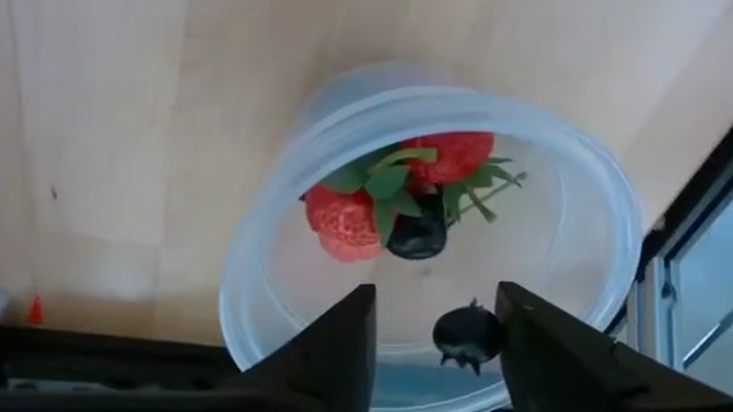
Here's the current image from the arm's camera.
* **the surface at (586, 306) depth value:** 13.1 cm
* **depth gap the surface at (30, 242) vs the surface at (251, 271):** 8.7 cm
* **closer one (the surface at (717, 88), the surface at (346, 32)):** The surface at (346, 32)
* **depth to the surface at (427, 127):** 9.2 cm
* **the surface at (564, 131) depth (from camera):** 9.7 cm
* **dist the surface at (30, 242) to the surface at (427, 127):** 17.2 cm
